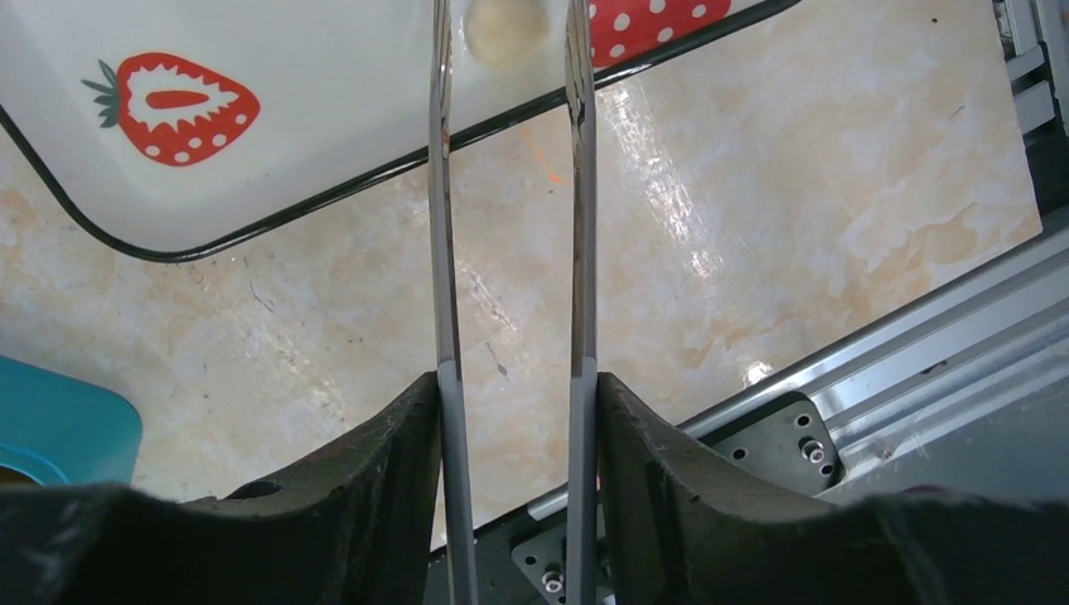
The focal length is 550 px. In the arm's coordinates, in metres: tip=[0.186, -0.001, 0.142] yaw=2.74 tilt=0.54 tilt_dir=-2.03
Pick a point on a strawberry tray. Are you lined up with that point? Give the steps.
Strawberry tray: at (206, 114)
Spot straight below the gripper: (516, 262)
Error right in the picture ≈ -0.135 m
Error up in the picture ≈ 0.070 m
Picture right, in the arm's axes = (cos(yaw), sin(yaw)) = (cos(2.74), sin(2.74)) = (-0.920, 0.391)
Picture up, in the arm's axes = (-sin(yaw), cos(yaw)) = (-0.391, -0.920)
Move = error right * picture right + error up * picture up = -0.135 * (-0.920, 0.391) + 0.070 * (-0.391, -0.920) = (0.097, -0.117) m
Goal = tip + move = (0.186, -0.001) + (0.097, -0.117) = (0.283, -0.118) m
Distance to move = sqrt(0.097^2 + (-0.117)^2) = 0.152 m
Lined up (within 0.02 m)? 0.152 >= 0.02, so no
